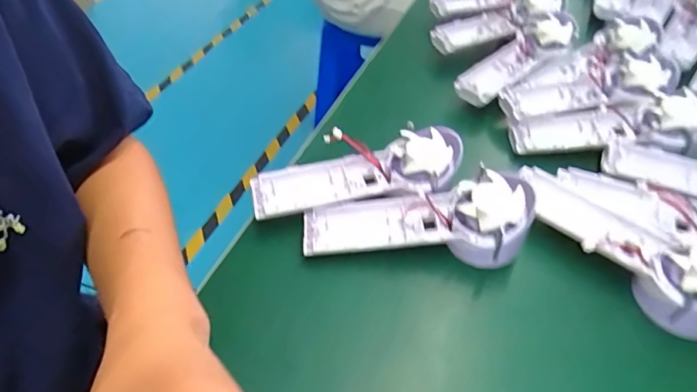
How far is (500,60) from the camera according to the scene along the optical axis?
509 mm

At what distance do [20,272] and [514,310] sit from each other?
36.8cm

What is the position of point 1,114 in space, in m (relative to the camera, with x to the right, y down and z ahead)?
(-0.183, -0.043, 0.240)

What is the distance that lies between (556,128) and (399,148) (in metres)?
0.18

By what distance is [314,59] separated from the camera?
212.8 cm

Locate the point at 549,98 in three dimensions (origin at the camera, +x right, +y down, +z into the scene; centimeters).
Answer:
(21.0, -10.2, 47.4)

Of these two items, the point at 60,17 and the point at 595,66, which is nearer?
the point at 60,17

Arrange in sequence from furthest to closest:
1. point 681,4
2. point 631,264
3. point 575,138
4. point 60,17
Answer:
1. point 681,4
2. point 575,138
3. point 631,264
4. point 60,17

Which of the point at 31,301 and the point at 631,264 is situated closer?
the point at 31,301

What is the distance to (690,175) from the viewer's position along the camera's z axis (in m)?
0.40

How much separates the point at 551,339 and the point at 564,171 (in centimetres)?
14.7

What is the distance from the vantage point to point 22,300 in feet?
0.94

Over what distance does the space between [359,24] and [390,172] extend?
0.81 meters

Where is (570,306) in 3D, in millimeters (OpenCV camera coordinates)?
(179, 89, 366)

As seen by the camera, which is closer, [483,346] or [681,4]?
[483,346]

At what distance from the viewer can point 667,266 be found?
32.8 cm

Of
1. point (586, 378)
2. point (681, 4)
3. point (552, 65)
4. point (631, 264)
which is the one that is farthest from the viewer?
point (681, 4)

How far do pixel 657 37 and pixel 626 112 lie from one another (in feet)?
0.40

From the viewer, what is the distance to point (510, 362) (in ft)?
1.37

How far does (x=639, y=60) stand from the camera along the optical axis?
18.71 inches

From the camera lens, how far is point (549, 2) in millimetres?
546

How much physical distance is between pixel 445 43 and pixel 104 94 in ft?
1.16

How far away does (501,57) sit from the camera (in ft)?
1.68
